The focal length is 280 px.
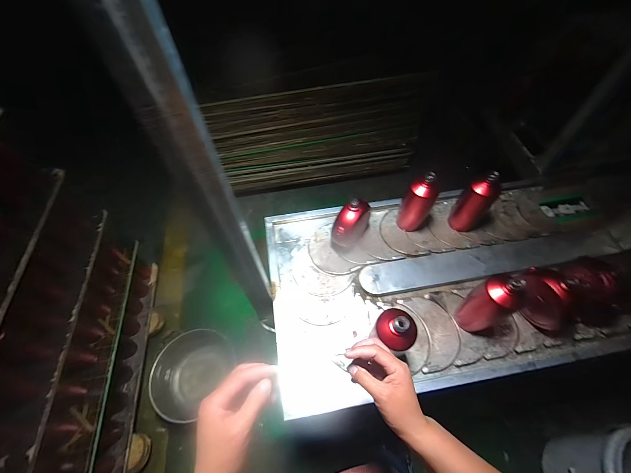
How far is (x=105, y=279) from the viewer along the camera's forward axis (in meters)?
1.118

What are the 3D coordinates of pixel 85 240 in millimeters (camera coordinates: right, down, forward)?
(-843, 13, 1030)

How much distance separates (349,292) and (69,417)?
0.948m

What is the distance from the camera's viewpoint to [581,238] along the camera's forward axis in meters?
0.850

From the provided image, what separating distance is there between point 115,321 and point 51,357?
290 mm

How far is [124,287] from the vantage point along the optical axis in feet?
3.809

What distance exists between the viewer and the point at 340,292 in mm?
738

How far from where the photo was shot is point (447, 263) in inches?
29.88

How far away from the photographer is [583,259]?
0.681 m

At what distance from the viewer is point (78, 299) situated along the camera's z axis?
35.36 inches

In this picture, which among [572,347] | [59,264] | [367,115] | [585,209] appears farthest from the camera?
[367,115]

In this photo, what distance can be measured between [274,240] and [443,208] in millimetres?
533

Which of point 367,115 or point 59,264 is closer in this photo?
point 59,264

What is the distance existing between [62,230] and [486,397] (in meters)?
1.737

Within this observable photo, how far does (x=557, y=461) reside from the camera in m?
0.934

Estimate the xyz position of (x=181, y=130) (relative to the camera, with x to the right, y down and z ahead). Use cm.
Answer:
(-15.3, -12.2, 32.2)

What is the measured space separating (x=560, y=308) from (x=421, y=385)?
0.342m

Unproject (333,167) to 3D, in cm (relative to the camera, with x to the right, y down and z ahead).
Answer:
(10.3, -40.2, 162.6)

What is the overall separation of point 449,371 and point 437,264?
261 mm

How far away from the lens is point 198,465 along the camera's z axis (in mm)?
285

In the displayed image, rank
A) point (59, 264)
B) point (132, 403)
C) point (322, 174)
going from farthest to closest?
point (322, 174), point (132, 403), point (59, 264)

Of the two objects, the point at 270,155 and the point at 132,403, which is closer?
the point at 132,403

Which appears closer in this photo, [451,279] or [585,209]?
[451,279]
